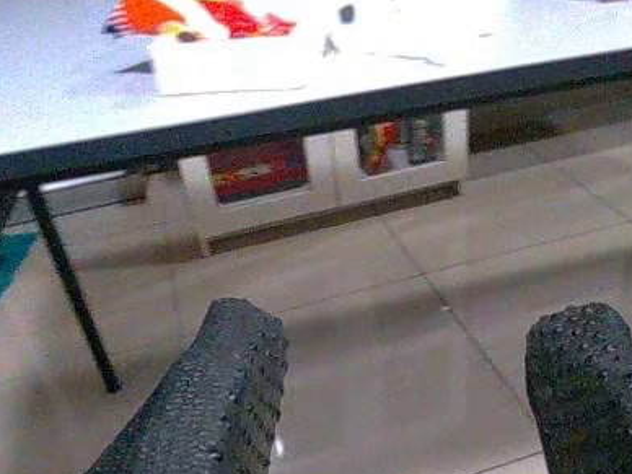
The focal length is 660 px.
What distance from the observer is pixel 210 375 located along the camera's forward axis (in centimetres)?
7.8

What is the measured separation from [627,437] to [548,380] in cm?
2.6

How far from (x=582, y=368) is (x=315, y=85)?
1.318 feet

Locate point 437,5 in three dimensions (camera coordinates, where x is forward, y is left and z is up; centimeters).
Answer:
(53.9, -9.9, 18.6)

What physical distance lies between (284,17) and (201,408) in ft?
1.675

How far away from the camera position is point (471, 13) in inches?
20.66

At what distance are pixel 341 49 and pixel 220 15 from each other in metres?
0.093

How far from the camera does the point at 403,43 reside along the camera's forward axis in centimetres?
49.8

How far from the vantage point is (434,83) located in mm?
454

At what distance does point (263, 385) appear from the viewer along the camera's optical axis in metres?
0.087

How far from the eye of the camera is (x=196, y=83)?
475 mm

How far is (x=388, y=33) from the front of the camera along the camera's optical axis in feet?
1.682

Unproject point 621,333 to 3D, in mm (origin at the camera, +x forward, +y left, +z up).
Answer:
(92, -44, -14)

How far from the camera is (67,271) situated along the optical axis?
1.166 m

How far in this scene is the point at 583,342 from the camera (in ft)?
0.292

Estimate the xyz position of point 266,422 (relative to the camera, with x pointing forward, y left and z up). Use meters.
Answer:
(0.087, 0.007, -0.025)

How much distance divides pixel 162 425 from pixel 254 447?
1.3 cm

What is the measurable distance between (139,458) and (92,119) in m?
0.430
